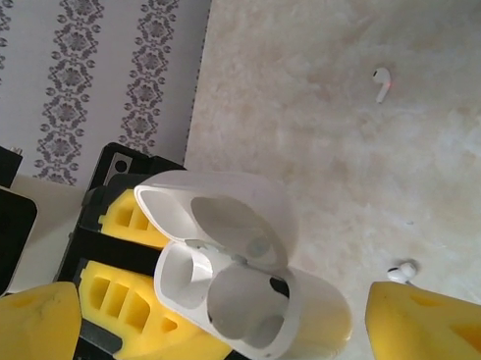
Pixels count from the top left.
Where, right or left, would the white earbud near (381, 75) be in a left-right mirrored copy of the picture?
Left.
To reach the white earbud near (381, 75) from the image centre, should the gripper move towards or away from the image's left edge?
Away from.
